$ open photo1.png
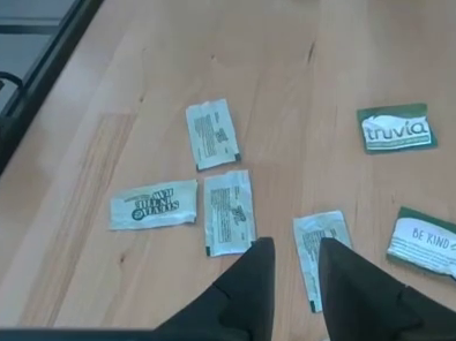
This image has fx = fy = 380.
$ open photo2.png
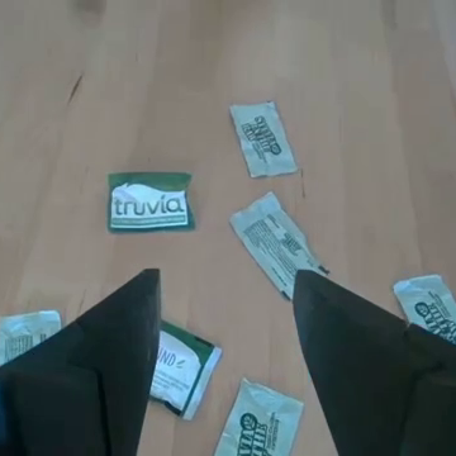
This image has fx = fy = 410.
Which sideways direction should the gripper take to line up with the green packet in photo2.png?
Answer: left
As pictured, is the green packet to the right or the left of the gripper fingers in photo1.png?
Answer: right
